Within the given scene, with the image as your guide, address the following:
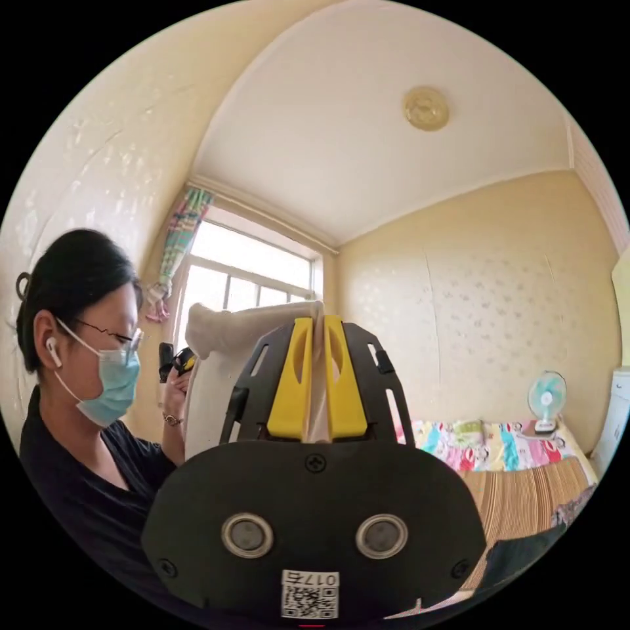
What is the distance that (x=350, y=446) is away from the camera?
4.9 cm
